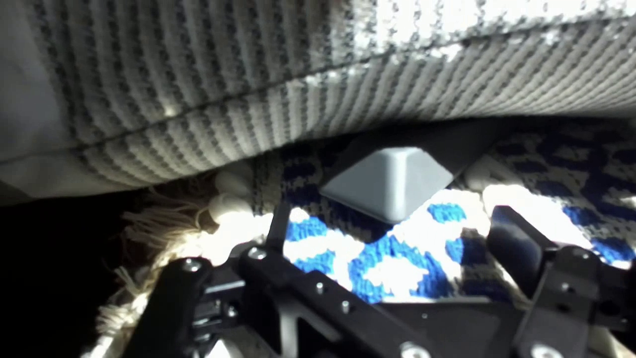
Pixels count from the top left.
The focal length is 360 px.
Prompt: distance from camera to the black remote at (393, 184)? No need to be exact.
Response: Approximately 0.14 m.

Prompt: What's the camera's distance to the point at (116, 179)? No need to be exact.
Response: Maybe 0.13 m.

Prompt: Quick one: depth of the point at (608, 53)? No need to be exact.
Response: The depth is 0.13 m.

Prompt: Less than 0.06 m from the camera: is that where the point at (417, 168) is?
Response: nope

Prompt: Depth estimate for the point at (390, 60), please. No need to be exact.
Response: Estimated at 0.12 m.

